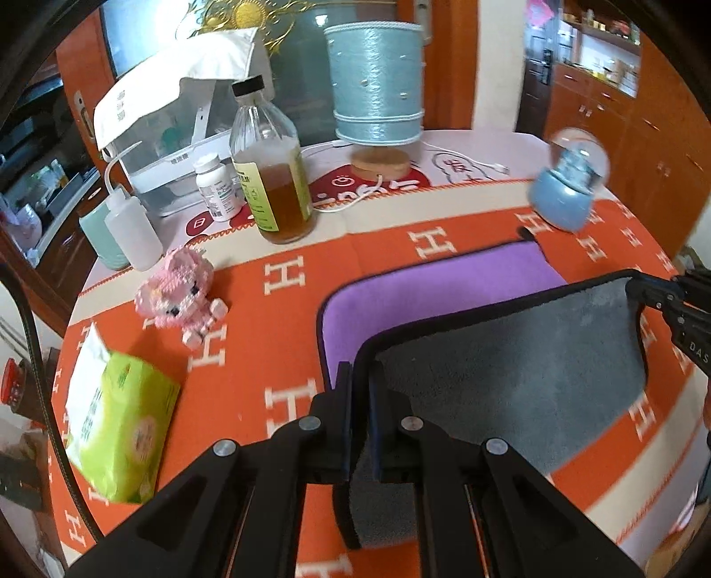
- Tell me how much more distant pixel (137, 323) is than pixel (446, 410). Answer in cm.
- around 13.2 centimeters
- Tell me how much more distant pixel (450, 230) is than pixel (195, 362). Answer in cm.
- around 8.0 centimeters
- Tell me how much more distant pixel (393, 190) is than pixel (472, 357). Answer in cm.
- around 23.4 centimeters
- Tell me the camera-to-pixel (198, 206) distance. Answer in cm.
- around 41.7 centimeters
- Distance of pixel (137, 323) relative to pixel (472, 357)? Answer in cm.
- around 37.2 centimeters
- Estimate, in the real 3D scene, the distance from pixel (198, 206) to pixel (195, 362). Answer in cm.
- around 31.9 centimeters
